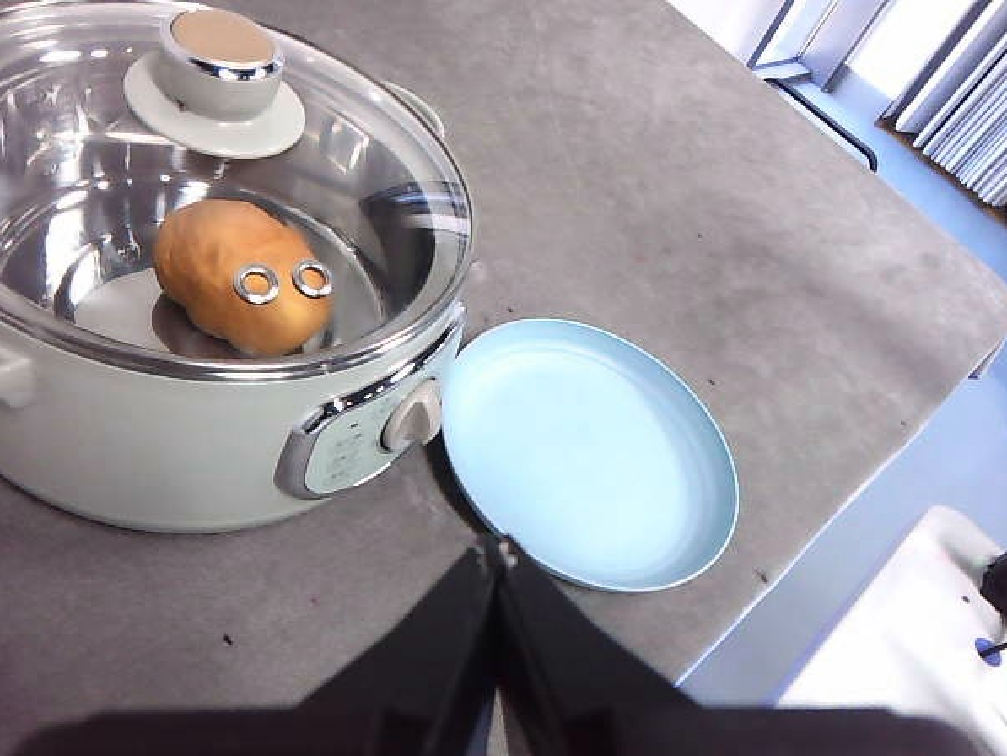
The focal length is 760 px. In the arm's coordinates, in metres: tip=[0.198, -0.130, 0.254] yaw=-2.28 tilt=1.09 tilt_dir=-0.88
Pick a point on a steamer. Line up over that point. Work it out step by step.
Steamer: at (147, 442)
Going straight down, the gripper lands: below the image
Gap right in the image ≈ -0.092 m
Gap up in the image ≈ 0.115 m
Image right, in the arm's axes = (cos(yaw), sin(yaw)) = (cos(-2.28), sin(-2.28)) = (-0.651, -0.759)
Image up, in the arm's axes = (-sin(yaw), cos(yaw)) = (0.759, -0.651)
Move = gap right * image right + gap up * image up = -0.092 * (-0.651, -0.759) + 0.115 * (0.759, -0.651) = (0.147, -0.005) m
Goal = tip + move = (0.198, -0.130) + (0.147, -0.005) = (0.345, -0.135) m
Distance to move = sqrt(0.147^2 + (-0.005)^2) = 0.147 m
Lined up before the move (within 0.02 m)? 0.147 >= 0.02, so no
